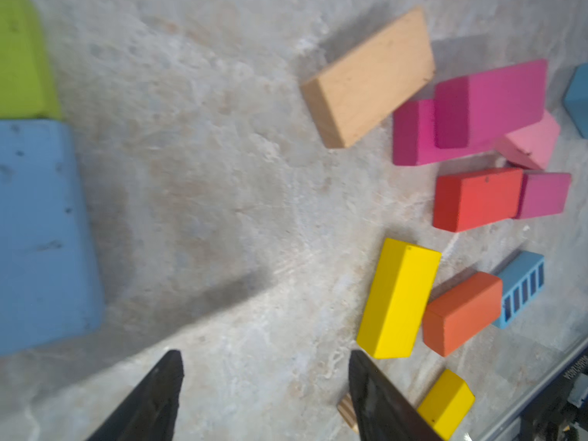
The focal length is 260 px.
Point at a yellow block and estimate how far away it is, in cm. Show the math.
Location: (407, 264)
Opposite edges: (381, 358), (414, 244)
Size in pixels = √((414 − 381)² + (358 − 244)²) = 119 px
Real size ≈ 6.1 cm
Depth = focal length × real size / size in pixels = 260 × 6.1 / 119 = 13.3 cm
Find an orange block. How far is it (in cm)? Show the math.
Location: (464, 311)
Opposite edges: (423, 340), (502, 282)
Size in pixels = √((502 − 423)² + (340 − 282)²) = 98 px
Real size ≈ 6.6 cm
Depth = focal length × real size / size in pixels = 260 × 6.6 / 98 = 17.5 cm
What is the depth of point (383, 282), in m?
0.14
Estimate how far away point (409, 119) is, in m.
0.12
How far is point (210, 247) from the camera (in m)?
0.11
